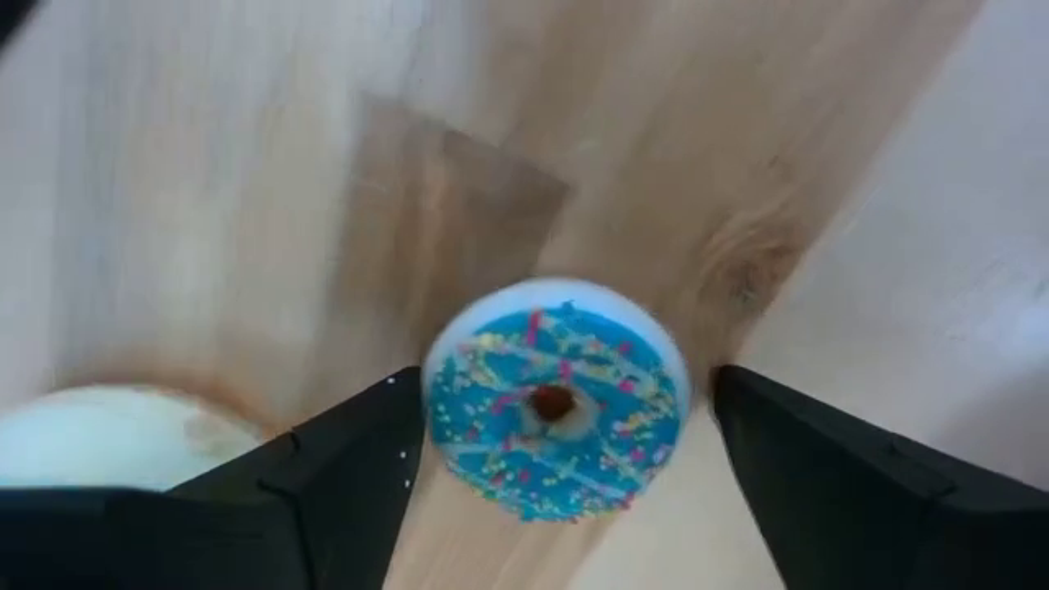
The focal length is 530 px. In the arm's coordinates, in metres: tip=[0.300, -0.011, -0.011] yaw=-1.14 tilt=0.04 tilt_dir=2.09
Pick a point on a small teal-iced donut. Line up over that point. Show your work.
Small teal-iced donut: pixel (554, 377)
Spot straight below the gripper: (577, 392)
Gap right in the picture ~ -0.005 m
Gap up in the picture ~ 0.013 m
Picture right, in the arm's axes = (cos(yaw), sin(yaw)) = (cos(-1.14), sin(-1.14)) = (0.418, -0.909)
Picture up, in the arm's axes = (-sin(yaw), cos(yaw)) = (0.909, 0.418)
Move = gap right * picture right + gap up * picture up = -0.005 * (0.418, -0.909) + 0.013 * (0.909, 0.418) = (0.010, 0.010) m
Target = tip + move = (0.300, -0.011) + (0.010, 0.010) = (0.310, -0.001) m
Length of the move = sqrt(0.010**2 + 0.010**2) = 0.014 m
Lined up already (within 0.02 m)? 0.014 < 0.02, so yes
